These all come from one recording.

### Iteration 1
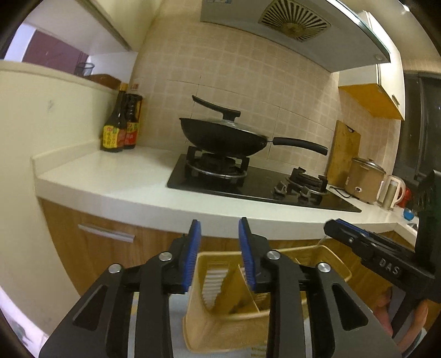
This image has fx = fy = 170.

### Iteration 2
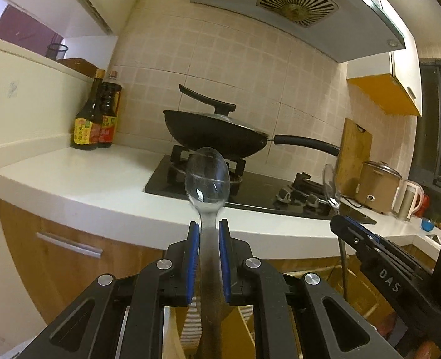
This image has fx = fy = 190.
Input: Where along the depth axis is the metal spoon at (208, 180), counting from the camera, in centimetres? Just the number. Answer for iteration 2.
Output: 15.8
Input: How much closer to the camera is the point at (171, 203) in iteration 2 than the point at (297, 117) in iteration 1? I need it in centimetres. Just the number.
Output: 56.2
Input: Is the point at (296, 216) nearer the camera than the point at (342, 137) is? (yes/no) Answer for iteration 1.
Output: Yes.
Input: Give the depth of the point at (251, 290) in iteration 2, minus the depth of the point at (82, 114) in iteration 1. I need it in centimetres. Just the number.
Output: -31.7
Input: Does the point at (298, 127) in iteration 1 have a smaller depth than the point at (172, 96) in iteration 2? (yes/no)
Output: No.
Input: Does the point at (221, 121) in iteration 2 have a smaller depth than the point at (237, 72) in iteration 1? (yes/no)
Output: Yes.
